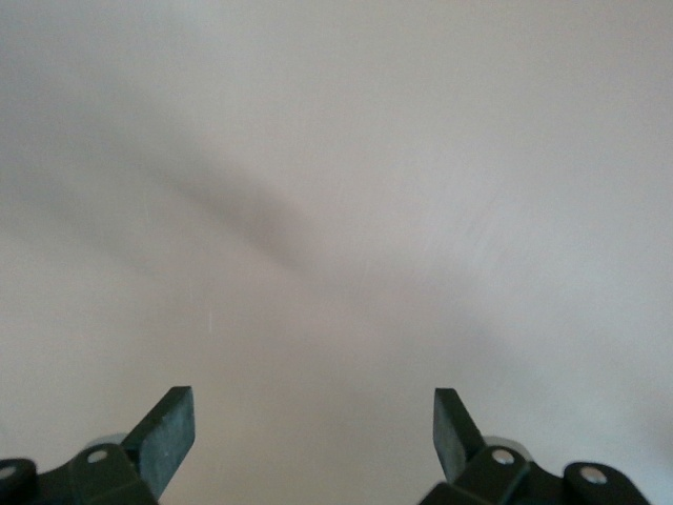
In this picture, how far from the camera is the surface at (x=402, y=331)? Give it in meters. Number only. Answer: 0.297
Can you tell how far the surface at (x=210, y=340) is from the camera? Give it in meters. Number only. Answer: 0.282
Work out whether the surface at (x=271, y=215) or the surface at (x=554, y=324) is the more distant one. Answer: surface at (x=554, y=324)
